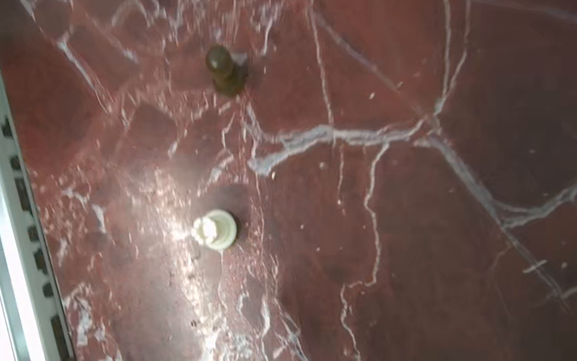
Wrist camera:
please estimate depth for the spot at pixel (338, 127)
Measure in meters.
Around 0.165 meters.

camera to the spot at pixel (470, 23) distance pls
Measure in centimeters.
It's 16.7 centimeters away.

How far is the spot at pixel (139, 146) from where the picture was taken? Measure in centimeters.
Maybe 17.0 centimeters.

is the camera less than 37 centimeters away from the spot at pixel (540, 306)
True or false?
true

